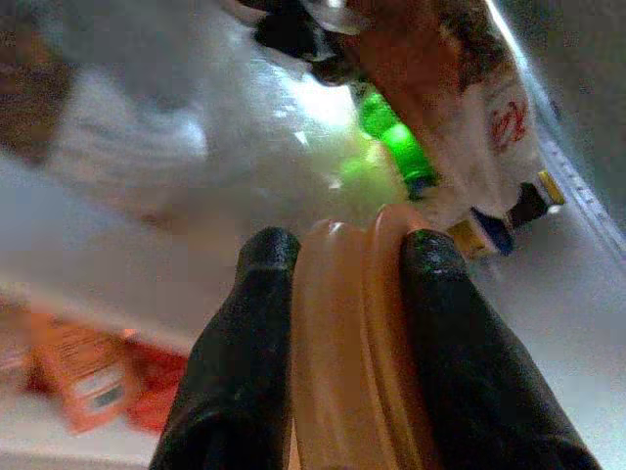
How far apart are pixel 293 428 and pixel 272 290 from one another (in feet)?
0.073

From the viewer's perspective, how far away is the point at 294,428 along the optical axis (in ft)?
0.204

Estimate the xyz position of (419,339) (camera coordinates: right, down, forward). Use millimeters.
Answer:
(17, 17, 65)

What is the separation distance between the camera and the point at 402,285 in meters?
0.077

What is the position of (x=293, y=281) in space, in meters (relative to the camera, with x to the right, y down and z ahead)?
(-0.005, 0.009, 0.076)

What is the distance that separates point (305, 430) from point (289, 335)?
1.5 centimetres

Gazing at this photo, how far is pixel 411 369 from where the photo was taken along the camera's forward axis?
0.212 feet

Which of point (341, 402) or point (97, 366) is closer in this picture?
point (341, 402)

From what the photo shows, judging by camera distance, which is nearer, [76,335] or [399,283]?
[399,283]

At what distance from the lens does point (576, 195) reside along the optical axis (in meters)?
0.510

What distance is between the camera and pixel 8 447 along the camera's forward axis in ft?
0.798

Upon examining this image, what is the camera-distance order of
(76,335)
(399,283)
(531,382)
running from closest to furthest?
1. (531,382)
2. (399,283)
3. (76,335)

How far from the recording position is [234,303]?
0.067m

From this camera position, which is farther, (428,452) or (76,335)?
(76,335)

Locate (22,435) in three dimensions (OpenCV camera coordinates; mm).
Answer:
(-187, 128, 249)

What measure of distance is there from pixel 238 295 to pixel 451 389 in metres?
0.037

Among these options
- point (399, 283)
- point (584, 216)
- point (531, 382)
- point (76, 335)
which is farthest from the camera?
point (584, 216)

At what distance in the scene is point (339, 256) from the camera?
0.260 ft

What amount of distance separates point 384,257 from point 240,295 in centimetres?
3.0

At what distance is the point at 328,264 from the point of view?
77 millimetres

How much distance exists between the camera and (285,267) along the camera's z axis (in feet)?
0.250

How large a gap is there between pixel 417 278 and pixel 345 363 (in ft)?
0.068

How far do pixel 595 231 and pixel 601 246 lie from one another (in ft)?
0.065
